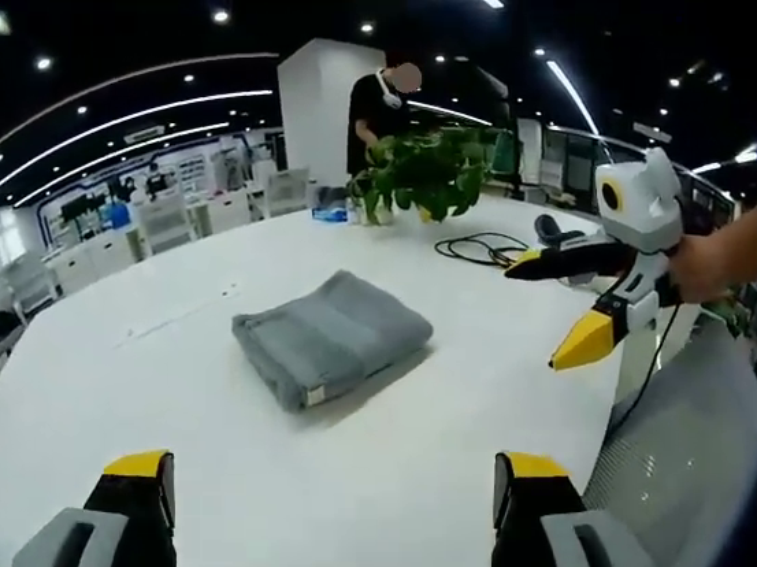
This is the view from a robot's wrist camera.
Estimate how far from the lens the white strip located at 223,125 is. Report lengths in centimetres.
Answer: approx. 448.1 cm
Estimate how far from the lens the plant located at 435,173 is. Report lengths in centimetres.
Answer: approx. 61.7 cm
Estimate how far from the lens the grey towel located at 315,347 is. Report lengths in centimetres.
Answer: approx. 30.0 cm
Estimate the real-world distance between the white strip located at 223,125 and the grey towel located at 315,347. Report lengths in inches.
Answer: approx. 249.7 in
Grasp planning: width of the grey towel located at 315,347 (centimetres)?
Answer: approx. 18.6 cm
